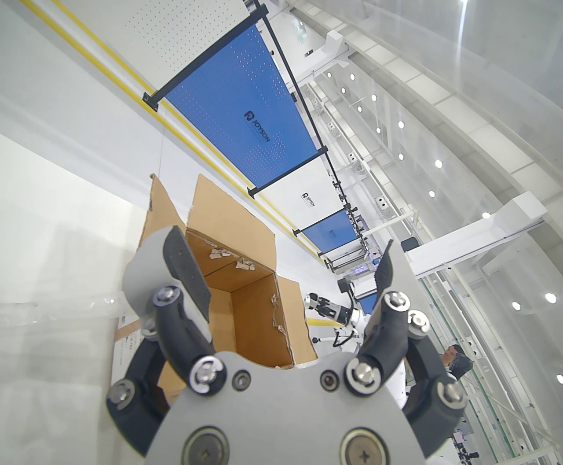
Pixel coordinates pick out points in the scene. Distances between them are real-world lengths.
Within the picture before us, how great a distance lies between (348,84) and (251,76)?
34.066 feet

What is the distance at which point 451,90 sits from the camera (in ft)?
22.539

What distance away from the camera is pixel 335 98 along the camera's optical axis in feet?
33.032

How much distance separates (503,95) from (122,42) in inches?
354.08

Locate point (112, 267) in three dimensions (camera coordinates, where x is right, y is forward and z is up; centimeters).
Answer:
(-31.8, 37.0, -6.4)

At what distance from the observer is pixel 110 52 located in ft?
4.833

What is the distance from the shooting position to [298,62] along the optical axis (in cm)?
950.1

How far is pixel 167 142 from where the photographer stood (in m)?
1.716

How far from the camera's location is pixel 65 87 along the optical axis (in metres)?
1.040

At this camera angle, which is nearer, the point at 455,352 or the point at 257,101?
the point at 257,101

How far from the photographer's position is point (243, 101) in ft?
6.286

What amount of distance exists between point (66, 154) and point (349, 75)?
12.020 metres

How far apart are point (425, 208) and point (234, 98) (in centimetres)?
861.2

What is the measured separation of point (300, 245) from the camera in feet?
13.748

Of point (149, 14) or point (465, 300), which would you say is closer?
point (149, 14)

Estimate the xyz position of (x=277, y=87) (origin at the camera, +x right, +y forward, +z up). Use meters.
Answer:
(-0.089, 1.879, 1.323)

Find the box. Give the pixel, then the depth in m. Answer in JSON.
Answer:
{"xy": [233, 282], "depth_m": 0.583}

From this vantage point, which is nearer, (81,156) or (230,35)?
(81,156)
